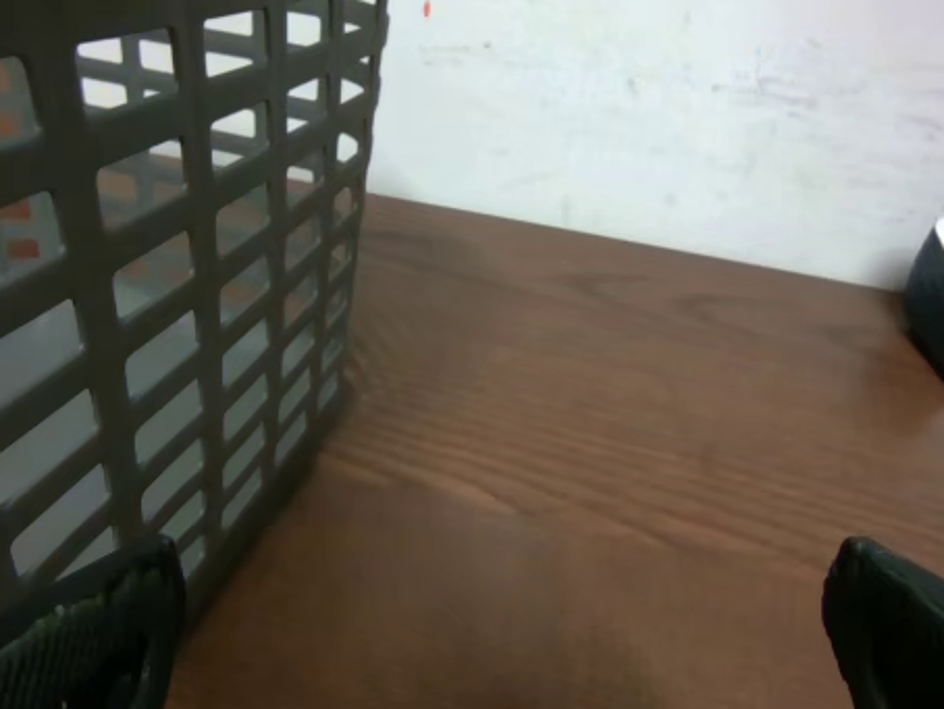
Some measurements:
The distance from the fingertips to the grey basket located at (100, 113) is 10.6 centimetres.
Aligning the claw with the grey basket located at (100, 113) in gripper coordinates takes 7.1 centimetres left and 5.5 centimetres up.
